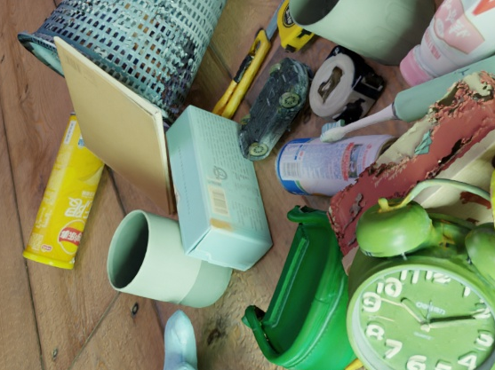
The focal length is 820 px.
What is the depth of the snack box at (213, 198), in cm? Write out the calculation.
Opposite edges: (193, 105), (232, 269)
True span across the view ≈ 17.4 cm
Apparent span = √((232 - 193)² + (269 - 105)²) = 169 px
Distance = focal length × true span / apparent span = 820 × 17.4 / 169 = 84.4 cm
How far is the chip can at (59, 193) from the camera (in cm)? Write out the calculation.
Opposite edges: (74, 115), (26, 258)
True span across the view ≈ 21.4 cm
Apparent span = √((74 - 26)² + (258 - 115)²) = 151 px
Distance = focal length × true span / apparent span = 820 × 21.4 / 151 = 116.2 cm
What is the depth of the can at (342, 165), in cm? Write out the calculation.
Opposite edges: (279, 152), (388, 146)
True span across the view ≈ 9.4 cm
Apparent span = √((388 - 279)² + (152 - 146)²) = 109 px
Distance = focal length × true span / apparent span = 820 × 9.4 / 109 = 70.7 cm
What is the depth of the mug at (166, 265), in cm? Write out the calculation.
Opposite edges: (109, 245), (231, 275)
True span across the view ≈ 13.0 cm
Apparent span = √((231 - 109)² + (275 - 245)²) = 126 px
Distance = focal length × true span / apparent span = 820 × 13.0 / 126 = 84.6 cm
